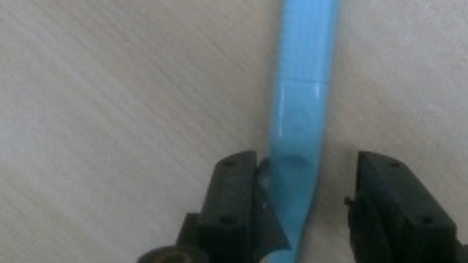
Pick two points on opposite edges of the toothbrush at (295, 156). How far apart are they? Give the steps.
Real size ≈ 1.1 cm
Edges: (270, 154), (320, 159)
Apparent size = √((320 − 270)² + (159 − 154)²) = 50 px
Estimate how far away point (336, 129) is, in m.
0.11
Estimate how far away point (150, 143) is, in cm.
11.6
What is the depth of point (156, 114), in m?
0.11
